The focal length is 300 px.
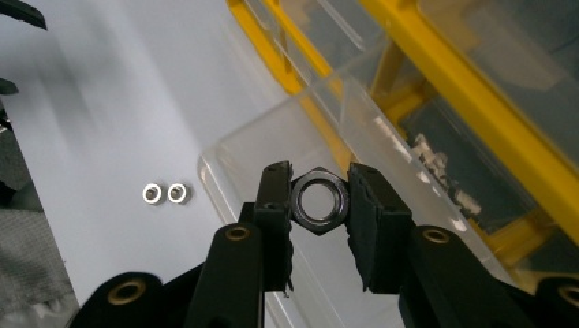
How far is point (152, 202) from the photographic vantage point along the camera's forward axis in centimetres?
32.0

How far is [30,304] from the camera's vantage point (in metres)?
0.365

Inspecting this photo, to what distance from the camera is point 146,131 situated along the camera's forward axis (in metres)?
0.356

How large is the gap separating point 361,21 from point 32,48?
48.9 centimetres

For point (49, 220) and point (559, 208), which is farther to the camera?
point (49, 220)

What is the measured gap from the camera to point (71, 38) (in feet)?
1.353

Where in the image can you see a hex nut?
(318, 201)

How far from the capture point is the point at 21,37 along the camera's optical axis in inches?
16.56

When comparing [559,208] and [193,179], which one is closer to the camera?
[559,208]

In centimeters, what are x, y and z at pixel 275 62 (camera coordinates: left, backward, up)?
(1.6, -33.9, 11.6)

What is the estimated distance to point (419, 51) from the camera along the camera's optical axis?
0.115m

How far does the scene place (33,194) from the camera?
0.436 meters

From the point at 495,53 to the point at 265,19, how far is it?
20.8 centimetres

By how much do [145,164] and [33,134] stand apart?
160 millimetres

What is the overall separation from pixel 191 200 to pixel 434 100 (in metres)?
0.254

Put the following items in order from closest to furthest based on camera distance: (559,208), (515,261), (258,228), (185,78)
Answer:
(258,228) < (559,208) < (515,261) < (185,78)

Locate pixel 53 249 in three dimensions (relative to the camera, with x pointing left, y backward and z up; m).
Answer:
(0.330, -0.413, -0.120)

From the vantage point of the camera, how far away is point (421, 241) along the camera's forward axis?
67 millimetres
